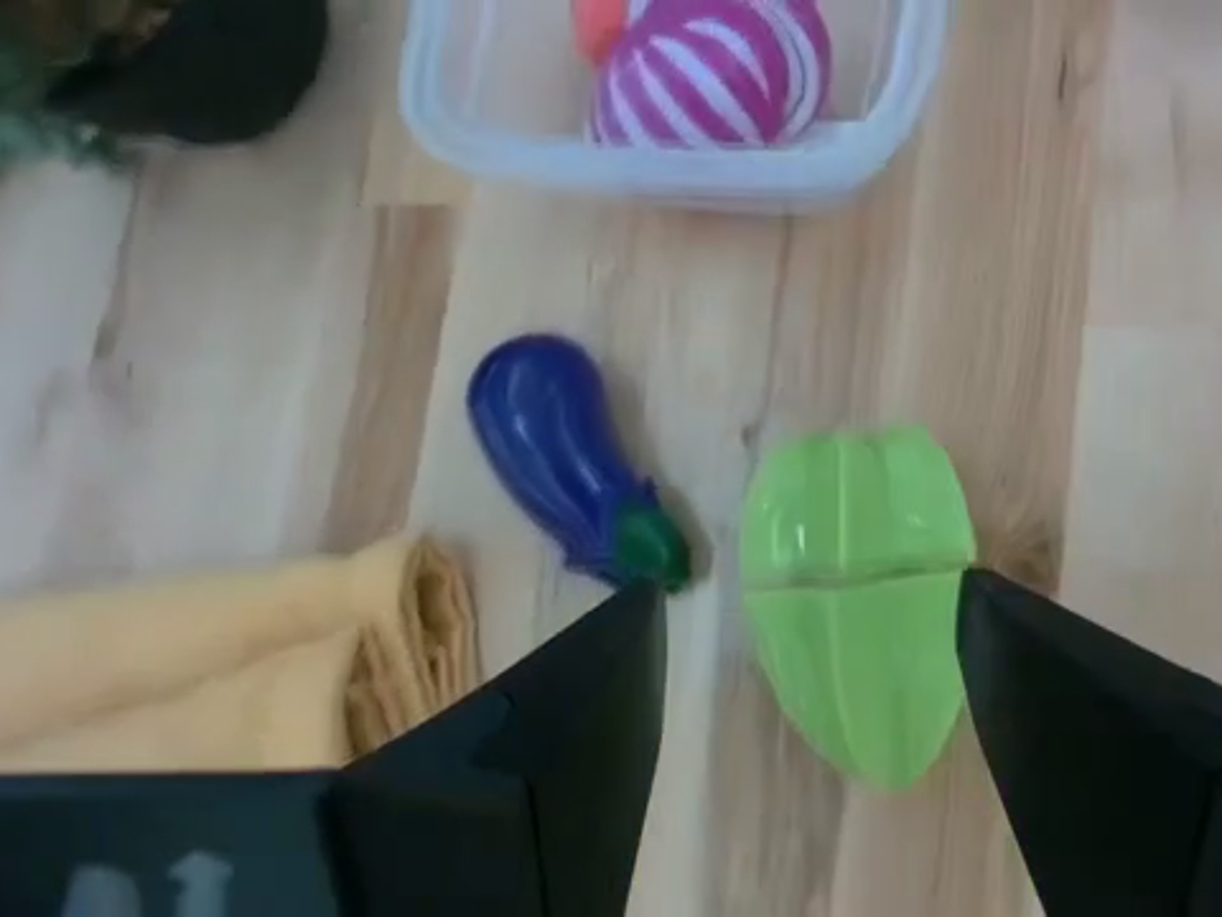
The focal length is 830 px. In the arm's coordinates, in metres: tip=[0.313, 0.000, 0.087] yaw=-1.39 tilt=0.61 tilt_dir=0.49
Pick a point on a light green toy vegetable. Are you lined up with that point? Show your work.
Light green toy vegetable: at (859, 594)
Where the gripper would land if lowered straight down: (845, 628)
Offset right in the picture ≈ 0.003 m
Offset up in the picture ≈ 0.007 m
Picture right, in the arm's axes = (cos(yaw), sin(yaw)) = (cos(-1.39), sin(-1.39)) = (0.180, -0.984)
Picture up, in the arm's axes = (-sin(yaw), cos(yaw)) = (0.984, 0.180)
Move = offset right × picture right + offset up × picture up = 0.003 × (0.180, -0.984) + 0.007 × (0.984, 0.180) = (0.007, -0.002) m
Target = tip + move = (0.313, 0.000) + (0.007, -0.002) = (0.320, -0.002) m
Length of the move = √(0.007² + (-0.002)²) = 0.007 m
Lined up (within 0.02 m)? 0.007 < 0.02, so yes
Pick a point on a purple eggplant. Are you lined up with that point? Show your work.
Purple eggplant: at (561, 459)
Where the gripper would land if lowered straight down: (845, 628)
Offset right in the picture ≈ -0.068 m
Offset up in the picture ≈ 0.042 m
Picture right, in the arm's axes = (cos(yaw), sin(yaw)) = (cos(-1.39), sin(-1.39)) = (0.180, -0.984)
Picture up, in the arm's axes = (-sin(yaw), cos(yaw)) = (0.984, 0.180)
Move = offset right × picture right + offset up × picture up = -0.068 × (0.180, -0.984) + 0.042 × (0.984, 0.180) = (0.029, 0.074) m
Target = tip + move = (0.313, 0.000) + (0.029, 0.074) = (0.342, 0.074) m
Length of the move = √(0.029² + 0.074²) = 0.079 m
Lined up (within 0.02 m)? 0.079 ≥ 0.02, so no
